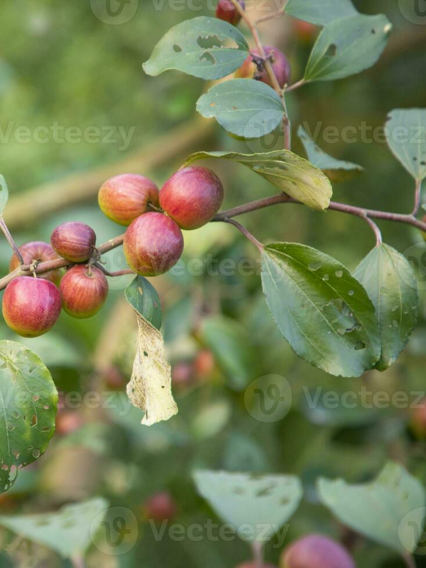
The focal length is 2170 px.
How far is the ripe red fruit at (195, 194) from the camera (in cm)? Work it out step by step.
Edges: (215, 174), (170, 218)
True span ≈ 2.6 cm
Span in pixels = sqrt((215 - 170)^2 + (218 - 174)^2) = 63 px
Distance = focal length * true span / span in pixels = 2170 * 2.6 / 63 = 89.6 cm
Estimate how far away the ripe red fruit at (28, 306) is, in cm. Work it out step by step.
Edges: (30, 276), (30, 338)
True span ≈ 2.5 cm
Span in pixels = 338 - 276 = 62 px
Distance = focal length * true span / span in pixels = 2170 * 2.5 / 62 = 87.5 cm
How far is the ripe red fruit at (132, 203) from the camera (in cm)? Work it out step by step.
Edges: (97, 198), (158, 198)
True span ≈ 2.6 cm
Span in pixels = 158 - 97 = 61 px
Distance = focal length * true span / span in pixels = 2170 * 2.6 / 61 = 92.5 cm
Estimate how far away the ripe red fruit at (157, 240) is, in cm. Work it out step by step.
Edges: (152, 211), (152, 277)
True span ≈ 2.6 cm
Span in pixels = 277 - 211 = 66 px
Distance = focal length * true span / span in pixels = 2170 * 2.6 / 66 = 85.5 cm
